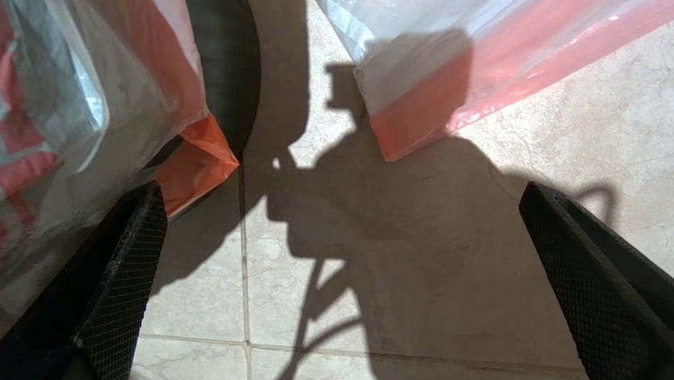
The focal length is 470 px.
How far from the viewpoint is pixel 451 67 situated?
20.3cm

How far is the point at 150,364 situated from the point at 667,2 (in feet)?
1.19

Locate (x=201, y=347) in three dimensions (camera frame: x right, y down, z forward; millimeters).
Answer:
(-92, 106, 307)

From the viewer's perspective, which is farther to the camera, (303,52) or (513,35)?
(303,52)

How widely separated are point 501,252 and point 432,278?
0.137 feet

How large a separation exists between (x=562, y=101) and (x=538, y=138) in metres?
0.02

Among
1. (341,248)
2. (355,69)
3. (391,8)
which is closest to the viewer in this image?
(391,8)

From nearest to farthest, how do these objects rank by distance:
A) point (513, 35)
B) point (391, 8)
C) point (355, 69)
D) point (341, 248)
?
point (513, 35)
point (391, 8)
point (355, 69)
point (341, 248)

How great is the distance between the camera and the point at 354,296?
0.29 meters

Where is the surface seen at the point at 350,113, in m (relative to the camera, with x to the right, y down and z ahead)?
(0.006, -0.043, 0.269)

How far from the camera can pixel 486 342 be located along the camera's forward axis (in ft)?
0.94

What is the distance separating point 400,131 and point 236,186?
0.364ft

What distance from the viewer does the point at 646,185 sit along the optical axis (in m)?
0.26

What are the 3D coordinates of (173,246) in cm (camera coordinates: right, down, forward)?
(-10.7, 3.7, 29.9)

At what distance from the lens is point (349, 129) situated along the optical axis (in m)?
0.27

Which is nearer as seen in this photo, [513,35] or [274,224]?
[513,35]

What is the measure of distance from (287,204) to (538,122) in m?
0.15

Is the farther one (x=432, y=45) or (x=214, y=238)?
(x=214, y=238)

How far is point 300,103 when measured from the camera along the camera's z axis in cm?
27.0

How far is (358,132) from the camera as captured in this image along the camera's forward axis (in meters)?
0.27

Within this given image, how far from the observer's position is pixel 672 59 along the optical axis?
0.25 m

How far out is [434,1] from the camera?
0.677 feet

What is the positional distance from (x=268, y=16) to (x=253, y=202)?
106 millimetres
